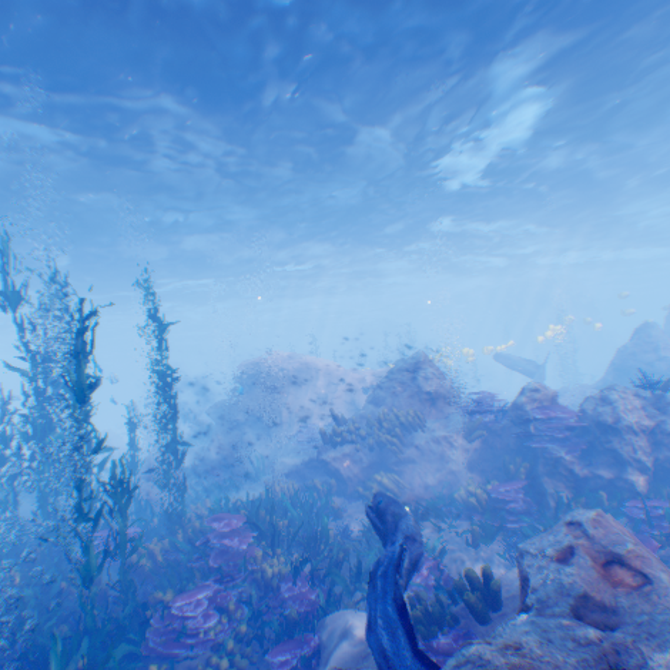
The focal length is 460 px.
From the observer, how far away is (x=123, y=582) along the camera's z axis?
7794 mm

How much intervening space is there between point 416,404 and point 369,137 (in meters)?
9.98

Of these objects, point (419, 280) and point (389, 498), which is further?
point (419, 280)

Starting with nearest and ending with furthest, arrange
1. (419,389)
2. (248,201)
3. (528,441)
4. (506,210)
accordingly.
1. (528,441)
2. (419,389)
3. (248,201)
4. (506,210)

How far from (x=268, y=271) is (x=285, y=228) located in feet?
32.8

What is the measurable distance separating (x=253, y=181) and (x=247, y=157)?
84.3 inches

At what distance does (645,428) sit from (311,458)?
8514mm

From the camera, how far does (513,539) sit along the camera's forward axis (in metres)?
9.58

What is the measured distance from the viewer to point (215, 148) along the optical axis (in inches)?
655

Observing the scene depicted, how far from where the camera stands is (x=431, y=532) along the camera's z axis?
34.2 ft

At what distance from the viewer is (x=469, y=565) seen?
9417 mm

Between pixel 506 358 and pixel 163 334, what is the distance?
20.4 metres

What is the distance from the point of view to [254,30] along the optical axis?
11.5 meters

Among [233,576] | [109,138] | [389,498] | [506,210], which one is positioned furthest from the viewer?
[506,210]

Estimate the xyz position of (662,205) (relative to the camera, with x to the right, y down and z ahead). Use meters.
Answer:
(20.65, -8.04, 31.19)

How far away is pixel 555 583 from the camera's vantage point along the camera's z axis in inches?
196

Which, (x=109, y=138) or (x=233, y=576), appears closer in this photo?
(x=233, y=576)

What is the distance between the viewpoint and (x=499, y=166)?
21.5 m

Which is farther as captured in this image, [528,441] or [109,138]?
[109,138]

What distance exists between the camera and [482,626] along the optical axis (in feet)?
21.2

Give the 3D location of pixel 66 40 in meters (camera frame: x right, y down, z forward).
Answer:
(-6.36, -6.88, 10.86)

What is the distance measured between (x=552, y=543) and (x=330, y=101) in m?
13.7

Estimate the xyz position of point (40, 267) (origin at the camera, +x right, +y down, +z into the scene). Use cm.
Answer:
(-1841, -416, 2763)
